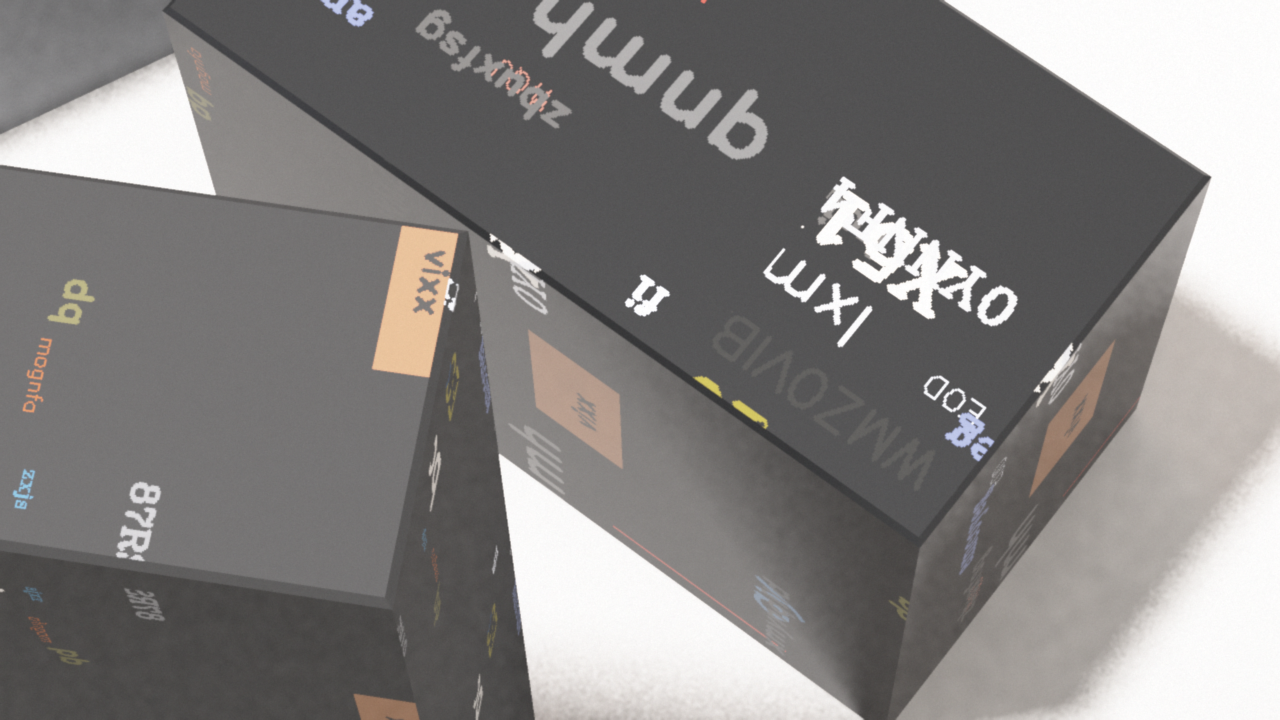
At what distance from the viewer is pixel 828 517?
0.42m

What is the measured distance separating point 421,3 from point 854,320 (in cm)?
7.1

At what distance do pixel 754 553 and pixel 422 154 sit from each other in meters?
0.07

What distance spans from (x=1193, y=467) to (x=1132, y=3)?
7.7 centimetres

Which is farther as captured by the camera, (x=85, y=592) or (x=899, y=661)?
(x=899, y=661)

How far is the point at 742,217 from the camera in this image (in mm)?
425

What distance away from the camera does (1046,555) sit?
49.1cm

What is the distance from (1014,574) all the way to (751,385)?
0.291ft

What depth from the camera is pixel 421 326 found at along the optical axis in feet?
1.04

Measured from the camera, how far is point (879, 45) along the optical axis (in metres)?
0.43

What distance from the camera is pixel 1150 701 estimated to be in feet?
1.58

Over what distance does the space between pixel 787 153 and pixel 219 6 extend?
0.08 m

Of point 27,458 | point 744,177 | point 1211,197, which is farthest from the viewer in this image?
point 1211,197

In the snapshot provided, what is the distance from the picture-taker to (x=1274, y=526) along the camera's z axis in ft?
1.62

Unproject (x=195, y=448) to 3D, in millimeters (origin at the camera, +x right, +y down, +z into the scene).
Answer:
(-41, 8, 312)

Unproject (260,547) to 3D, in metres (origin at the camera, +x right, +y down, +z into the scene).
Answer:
(-0.034, 0.017, 0.308)

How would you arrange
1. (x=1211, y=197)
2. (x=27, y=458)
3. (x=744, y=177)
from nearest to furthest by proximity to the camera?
(x=27, y=458), (x=744, y=177), (x=1211, y=197)

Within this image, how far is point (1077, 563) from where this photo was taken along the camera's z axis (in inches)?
19.32

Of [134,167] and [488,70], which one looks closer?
[488,70]

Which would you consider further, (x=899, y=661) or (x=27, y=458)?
(x=899, y=661)

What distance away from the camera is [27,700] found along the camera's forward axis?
1.165ft

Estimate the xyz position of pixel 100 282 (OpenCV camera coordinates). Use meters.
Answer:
(-0.051, -0.007, 0.319)
